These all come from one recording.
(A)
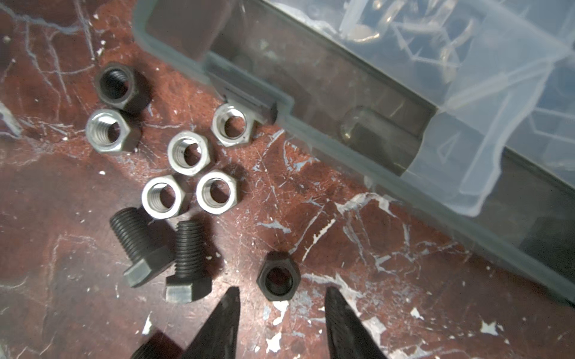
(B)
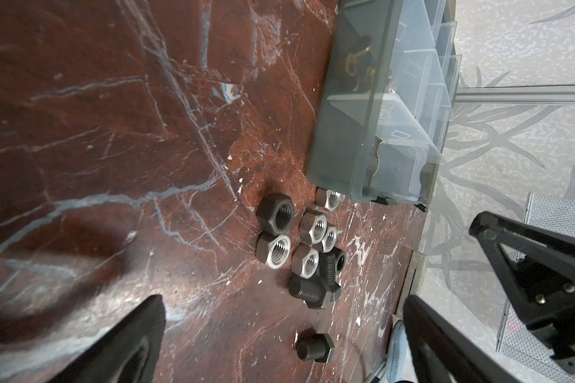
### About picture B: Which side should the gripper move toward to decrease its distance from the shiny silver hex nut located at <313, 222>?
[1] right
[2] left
1

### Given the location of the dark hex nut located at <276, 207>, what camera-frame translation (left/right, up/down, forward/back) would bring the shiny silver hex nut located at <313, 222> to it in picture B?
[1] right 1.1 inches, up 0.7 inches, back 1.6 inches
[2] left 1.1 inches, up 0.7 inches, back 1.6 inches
2

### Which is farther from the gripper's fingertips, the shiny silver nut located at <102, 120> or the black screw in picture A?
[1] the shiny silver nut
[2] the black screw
1

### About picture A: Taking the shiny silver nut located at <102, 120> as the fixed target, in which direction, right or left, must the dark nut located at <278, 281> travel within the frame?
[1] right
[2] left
2

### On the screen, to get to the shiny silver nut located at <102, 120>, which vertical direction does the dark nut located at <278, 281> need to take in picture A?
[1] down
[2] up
2

